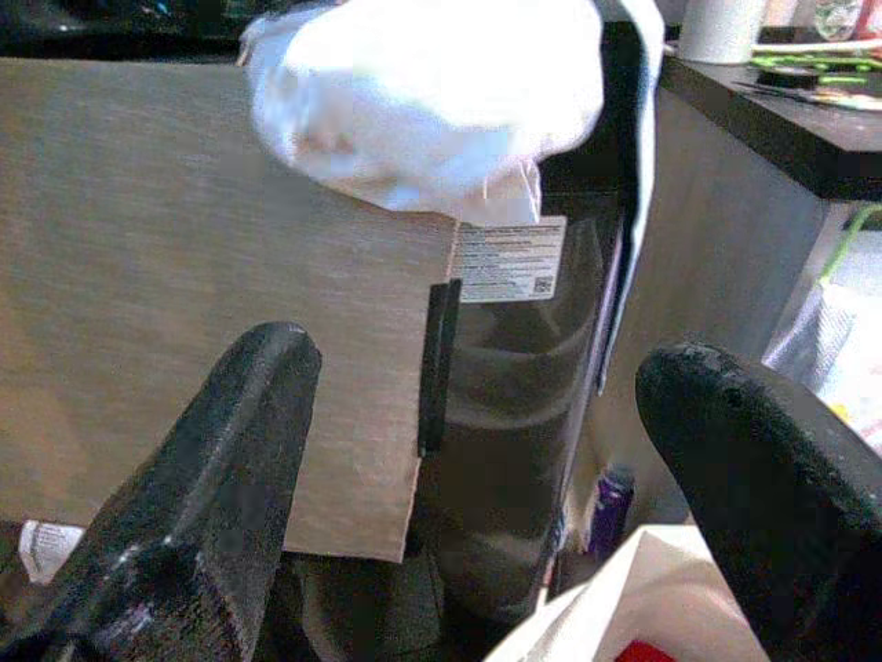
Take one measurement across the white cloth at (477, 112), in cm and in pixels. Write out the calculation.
Physical size ≈ 15.5 cm
Edge pixels: (252, 112), (600, 112)
Size in the image = 600 - 252 = 348 px
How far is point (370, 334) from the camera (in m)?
0.319
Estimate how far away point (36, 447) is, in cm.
37.7
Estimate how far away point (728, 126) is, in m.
0.668
